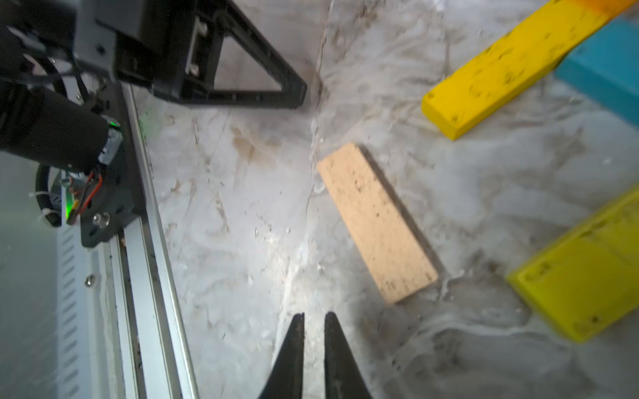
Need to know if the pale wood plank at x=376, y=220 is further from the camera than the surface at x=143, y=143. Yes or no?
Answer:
No.
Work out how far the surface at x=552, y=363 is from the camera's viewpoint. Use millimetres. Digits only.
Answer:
99
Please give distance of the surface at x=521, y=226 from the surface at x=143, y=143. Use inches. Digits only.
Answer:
12.9
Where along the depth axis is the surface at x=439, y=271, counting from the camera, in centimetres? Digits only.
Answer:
12.3
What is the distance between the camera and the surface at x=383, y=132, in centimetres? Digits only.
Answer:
15.5
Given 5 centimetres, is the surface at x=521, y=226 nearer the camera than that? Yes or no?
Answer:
No.
